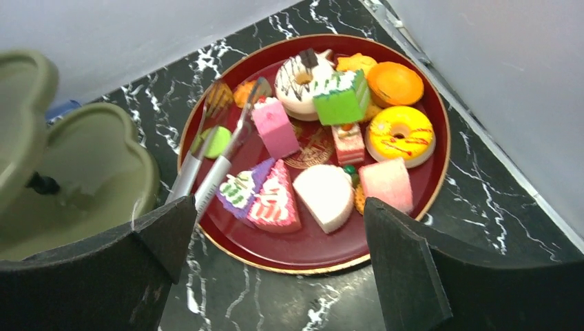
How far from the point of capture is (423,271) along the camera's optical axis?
0.275ft

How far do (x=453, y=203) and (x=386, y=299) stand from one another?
21.5cm

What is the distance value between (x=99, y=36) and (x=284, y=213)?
0.386m

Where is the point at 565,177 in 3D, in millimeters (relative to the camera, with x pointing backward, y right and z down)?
(-265, 245, 8)

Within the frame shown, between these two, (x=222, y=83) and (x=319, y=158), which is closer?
(x=319, y=158)

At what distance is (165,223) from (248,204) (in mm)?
181

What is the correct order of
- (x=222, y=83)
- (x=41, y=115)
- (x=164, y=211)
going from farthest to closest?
(x=222, y=83) > (x=41, y=115) > (x=164, y=211)

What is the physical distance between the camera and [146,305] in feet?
0.330

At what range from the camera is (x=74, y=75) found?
459 mm

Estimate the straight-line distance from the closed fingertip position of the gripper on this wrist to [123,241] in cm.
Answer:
7.4

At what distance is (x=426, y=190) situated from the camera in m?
0.289

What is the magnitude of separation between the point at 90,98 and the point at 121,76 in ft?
0.220

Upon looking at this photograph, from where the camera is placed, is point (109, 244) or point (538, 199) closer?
point (109, 244)

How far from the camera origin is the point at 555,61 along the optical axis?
0.237m

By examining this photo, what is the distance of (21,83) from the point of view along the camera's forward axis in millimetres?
305

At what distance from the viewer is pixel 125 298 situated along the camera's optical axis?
8.8 centimetres

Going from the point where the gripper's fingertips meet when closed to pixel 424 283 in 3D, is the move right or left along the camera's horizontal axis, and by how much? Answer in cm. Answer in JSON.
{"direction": "right", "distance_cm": 4.5}

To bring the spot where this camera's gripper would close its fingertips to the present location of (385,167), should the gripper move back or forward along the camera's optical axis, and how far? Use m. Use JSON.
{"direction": "forward", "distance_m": 0.092}

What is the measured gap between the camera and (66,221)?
38.3 centimetres

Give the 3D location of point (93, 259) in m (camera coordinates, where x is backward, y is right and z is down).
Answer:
(-0.074, -0.050, 0.023)

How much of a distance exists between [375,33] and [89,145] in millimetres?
443

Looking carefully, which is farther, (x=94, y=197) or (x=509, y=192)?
(x=94, y=197)

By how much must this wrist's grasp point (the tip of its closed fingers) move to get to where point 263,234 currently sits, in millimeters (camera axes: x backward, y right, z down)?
(-167, -23, 52)

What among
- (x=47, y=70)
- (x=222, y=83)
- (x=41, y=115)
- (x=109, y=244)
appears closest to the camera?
(x=109, y=244)

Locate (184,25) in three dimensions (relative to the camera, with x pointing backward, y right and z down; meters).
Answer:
(-0.454, -0.165, -0.219)

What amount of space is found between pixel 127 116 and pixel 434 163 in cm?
40.5

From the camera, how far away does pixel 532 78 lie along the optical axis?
0.263 meters
